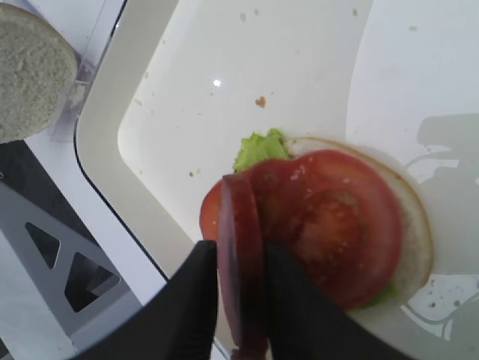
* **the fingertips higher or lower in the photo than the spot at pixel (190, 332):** higher
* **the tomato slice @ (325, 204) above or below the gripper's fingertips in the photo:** above
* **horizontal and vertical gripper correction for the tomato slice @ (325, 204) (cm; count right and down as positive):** [+3.2, -1.0]
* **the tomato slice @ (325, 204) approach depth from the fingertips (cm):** 2.6
